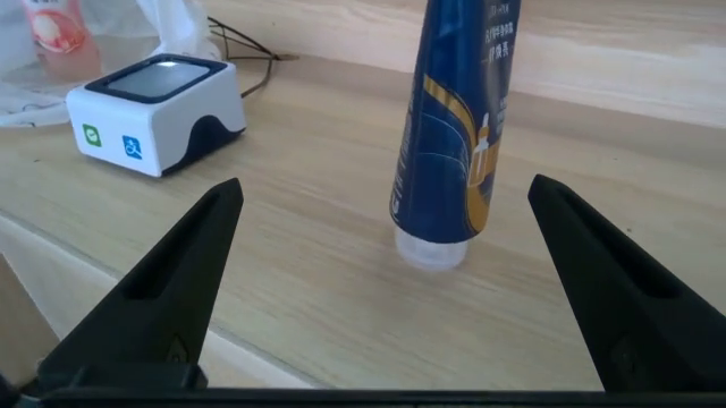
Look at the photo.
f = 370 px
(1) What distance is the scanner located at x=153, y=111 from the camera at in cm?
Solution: The image puts the scanner located at x=153, y=111 at a depth of 28.4 cm.
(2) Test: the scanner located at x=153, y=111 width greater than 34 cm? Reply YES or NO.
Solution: NO
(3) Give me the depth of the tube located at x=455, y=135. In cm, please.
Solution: The depth at the tube located at x=455, y=135 is 16.9 cm.
